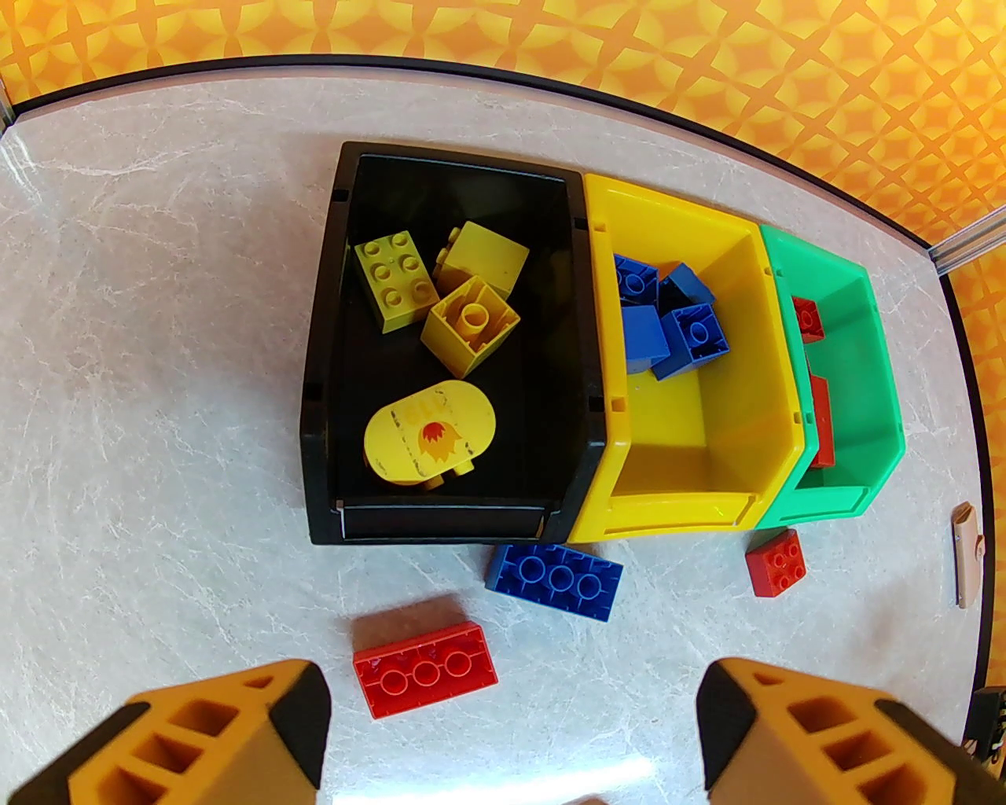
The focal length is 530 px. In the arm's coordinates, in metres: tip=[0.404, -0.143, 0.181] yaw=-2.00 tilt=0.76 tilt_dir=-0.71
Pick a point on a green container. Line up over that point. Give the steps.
Green container: pixel (850, 358)
Where the gripper would land: (387, 593)
Gap right in the image ≈ 0.313 m
Gap up in the image ≈ 0.142 m
Image right, in the arm's axes = (cos(yaw), sin(yaw)) = (cos(-2.00), sin(-2.00)) = (-0.416, -0.909)
Image up, in the arm's axes = (-sin(yaw), cos(yaw)) = (0.909, -0.416)
Move = gap right · image right + gap up · image up = 0.313 · (-0.416, -0.909) + 0.142 · (0.909, -0.416) = (-0.001, -0.344) m
New position = tip + move = (0.404, -0.143) + (-0.001, -0.344) = (0.403, -0.487) m
Distance to move = √((-0.001)² + (-0.344)²) = 0.344 m
Lined up already (within 0.02 m)? 0.344 ≥ 0.02, so no
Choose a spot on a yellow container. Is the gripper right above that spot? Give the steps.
Yellow container: pixel (703, 448)
Where the gripper would land: (387, 593)
Gap right in the image ≈ 0.191 m
Gap up in the image ≈ 0.081 m
Image right, in the arm's axes = (cos(yaw), sin(yaw)) = (cos(-2.00), sin(-2.00)) = (-0.416, -0.909)
Image up, in the arm's axes = (-sin(yaw), cos(yaw)) = (0.909, -0.416)
Move = gap right · image right + gap up · image up = 0.191 · (-0.416, -0.909) + 0.081 · (0.909, -0.416) = (-0.006, -0.207) m
New position = tip + move = (0.404, -0.143) + (-0.006, -0.207) = (0.398, -0.350) m
Distance to move = √((-0.006)² + (-0.207)²) = 0.207 m
Lined up (within 0.02 m)? 0.207 ≥ 0.02, so no
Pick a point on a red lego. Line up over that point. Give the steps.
Red lego: pixel (445, 663)
Where the gripper would land: (387, 593)
Gap right in the image ≈ 0.025 m
Gap up in the image ≈ -0.033 m
Image right, in the arm's axes = (cos(yaw), sin(yaw)) = (cos(-2.00), sin(-2.00)) = (-0.416, -0.909)
Image up, in the arm's axes = (-sin(yaw), cos(yaw)) = (0.909, -0.416)
Move = gap right · image right + gap up · image up = 0.025 · (-0.416, -0.909) + (-0.033) · (0.909, -0.416) = (-0.040, -0.009) m
New position = tip + move = (0.404, -0.143) + (-0.040, -0.009) = (0.364, -0.152) m
Distance to move = √((-0.040)² + (-0.009)²) = 0.041 m
Lined up already (within 0.02 m)? 0.041 ≥ 0.02, so no
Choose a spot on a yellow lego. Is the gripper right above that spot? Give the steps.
Yellow lego: pixel (403, 292)
Where the gripper would land: (387, 593)
Gap right in the image ≈ 0.001 m
Gap up in the image ≈ 0.152 m
Image right, in the arm's axes = (cos(yaw), sin(yaw)) = (cos(-2.00), sin(-2.00)) = (-0.416, -0.909)
Image up, in the arm's axes = (-sin(yaw), cos(yaw)) = (0.909, -0.416)
Move = gap right · image right + gap up · image up = 0.001 · (-0.416, -0.909) + 0.152 · (0.909, -0.416) = (0.138, -0.064) m
New position = tip + move = (0.404, -0.143) + (0.138, -0.064) = (0.542, -0.207) m
Distance to move = √(0.138² + (-0.064)²) = 0.152 m
Lined up (within 0.02 m)? 0.152 ≥ 0.02, so no
